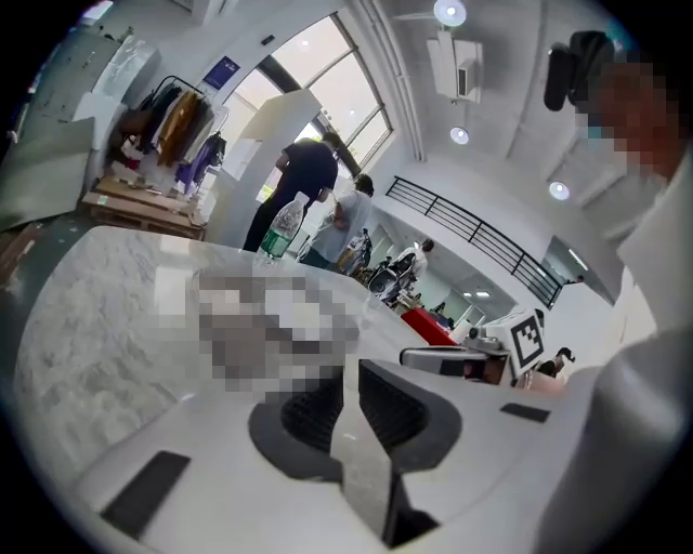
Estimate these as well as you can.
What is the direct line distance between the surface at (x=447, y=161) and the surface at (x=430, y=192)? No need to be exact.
1.4 meters
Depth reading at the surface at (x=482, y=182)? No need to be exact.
3.8 meters
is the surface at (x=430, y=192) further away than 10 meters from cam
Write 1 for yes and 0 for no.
0
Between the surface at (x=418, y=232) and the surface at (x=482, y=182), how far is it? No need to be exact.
2.7 meters
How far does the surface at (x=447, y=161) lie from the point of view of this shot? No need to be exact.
4.2 meters
